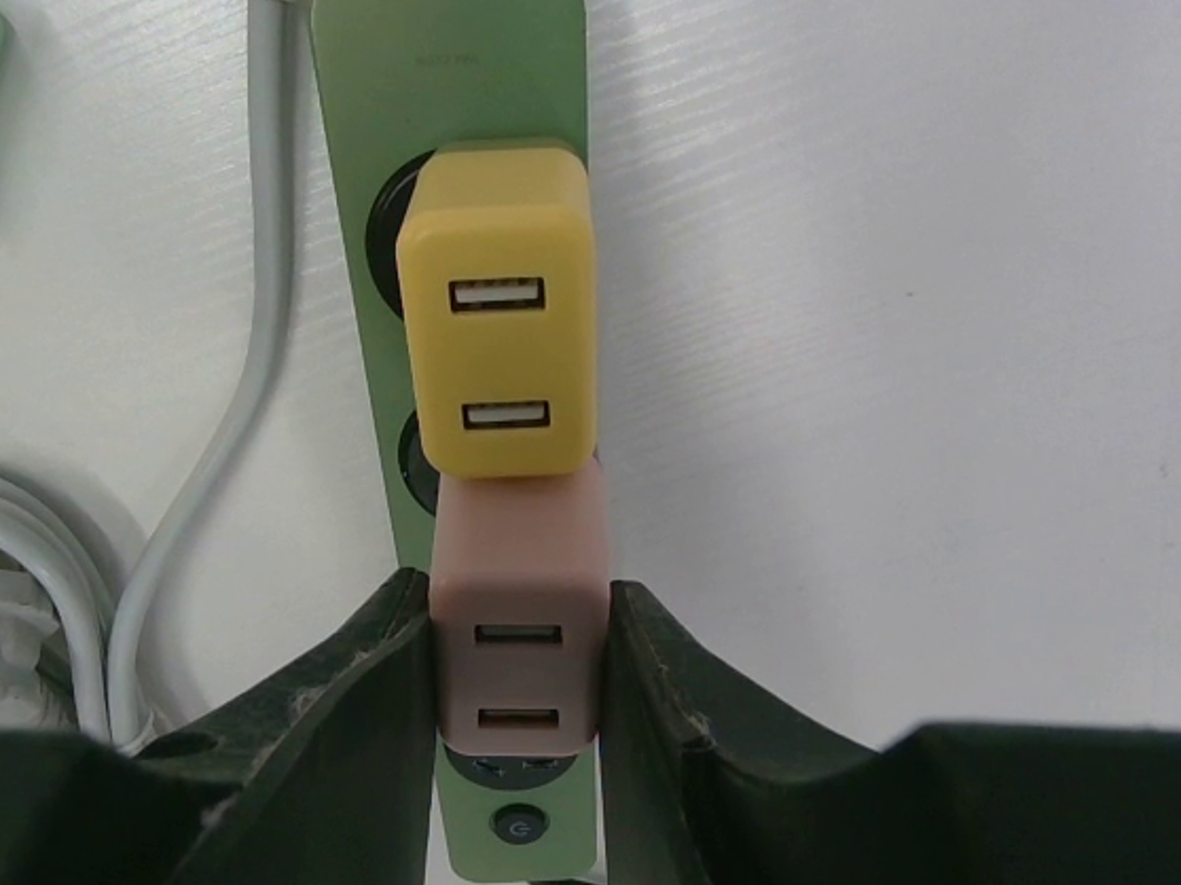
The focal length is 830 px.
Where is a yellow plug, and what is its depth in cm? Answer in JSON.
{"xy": [494, 240], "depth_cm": 10.3}
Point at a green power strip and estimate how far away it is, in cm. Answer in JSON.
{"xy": [424, 64], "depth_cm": 13.4}
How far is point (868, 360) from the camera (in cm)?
19.7
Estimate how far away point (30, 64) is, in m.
0.158
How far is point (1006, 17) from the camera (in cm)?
15.8
